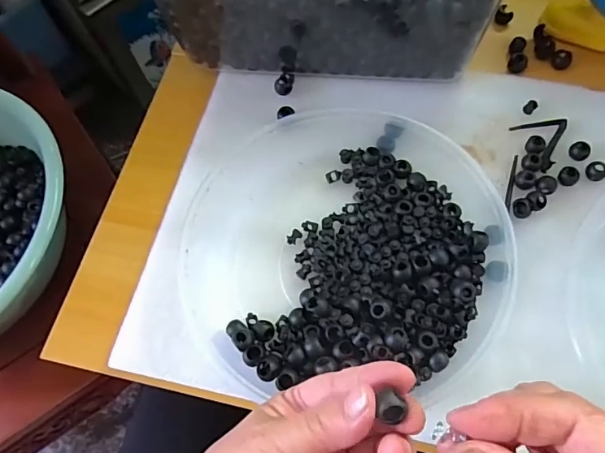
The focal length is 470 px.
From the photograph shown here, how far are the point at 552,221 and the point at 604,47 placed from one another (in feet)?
0.695

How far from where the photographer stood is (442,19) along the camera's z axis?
14.62 inches

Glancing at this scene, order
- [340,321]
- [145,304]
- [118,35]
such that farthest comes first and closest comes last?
[118,35], [145,304], [340,321]

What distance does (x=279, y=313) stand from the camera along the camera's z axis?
34.5 centimetres

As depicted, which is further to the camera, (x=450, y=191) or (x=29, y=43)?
(x=29, y=43)

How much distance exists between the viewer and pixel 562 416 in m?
0.159

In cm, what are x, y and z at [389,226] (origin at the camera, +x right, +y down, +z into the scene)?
(6.8, 0.0, 36.1)

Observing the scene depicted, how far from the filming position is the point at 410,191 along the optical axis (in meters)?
0.373

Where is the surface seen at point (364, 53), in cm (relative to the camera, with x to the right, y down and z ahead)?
(5.6, -15.2, 41.5)

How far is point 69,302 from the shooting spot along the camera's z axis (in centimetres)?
38.2

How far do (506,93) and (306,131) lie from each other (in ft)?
0.608

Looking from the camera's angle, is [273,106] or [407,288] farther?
[273,106]

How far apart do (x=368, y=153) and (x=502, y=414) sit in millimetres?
261

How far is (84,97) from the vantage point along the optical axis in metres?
1.224

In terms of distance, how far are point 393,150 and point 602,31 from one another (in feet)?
0.811

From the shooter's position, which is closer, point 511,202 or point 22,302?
point 511,202

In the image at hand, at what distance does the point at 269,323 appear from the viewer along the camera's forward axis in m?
0.337

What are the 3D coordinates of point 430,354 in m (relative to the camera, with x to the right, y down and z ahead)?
(0.087, 0.086, 0.308)

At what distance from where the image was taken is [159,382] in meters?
0.340

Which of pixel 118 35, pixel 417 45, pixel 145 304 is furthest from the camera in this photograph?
pixel 118 35

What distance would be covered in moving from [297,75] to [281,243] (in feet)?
0.575

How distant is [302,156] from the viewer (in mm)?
401

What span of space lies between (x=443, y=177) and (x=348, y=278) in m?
0.117
